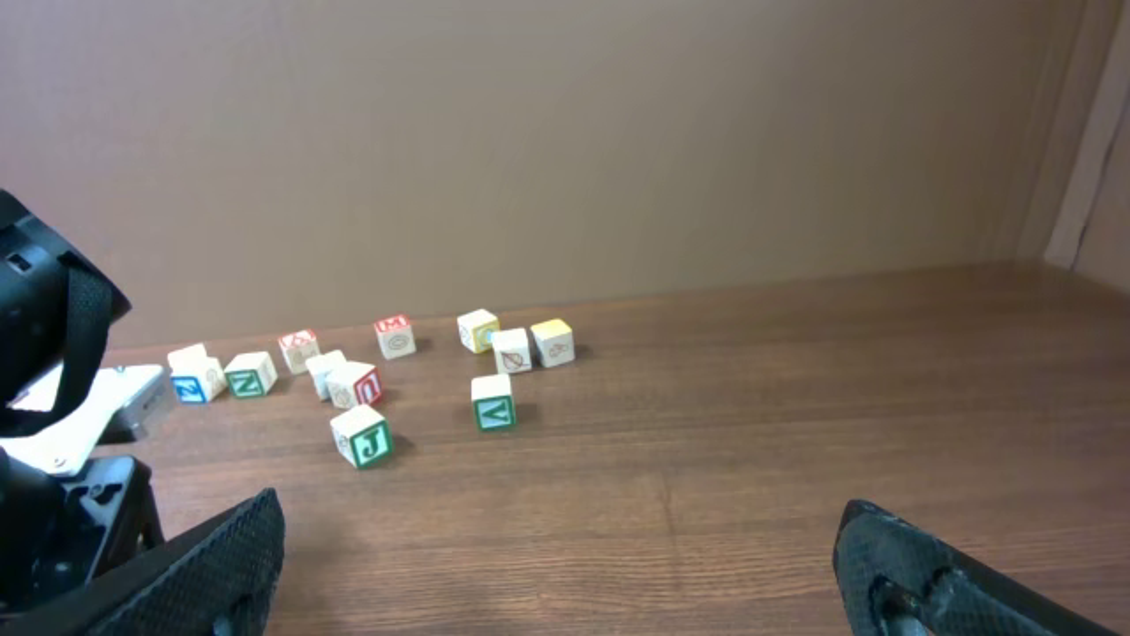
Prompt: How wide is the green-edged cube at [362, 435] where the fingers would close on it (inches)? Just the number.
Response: 1.4

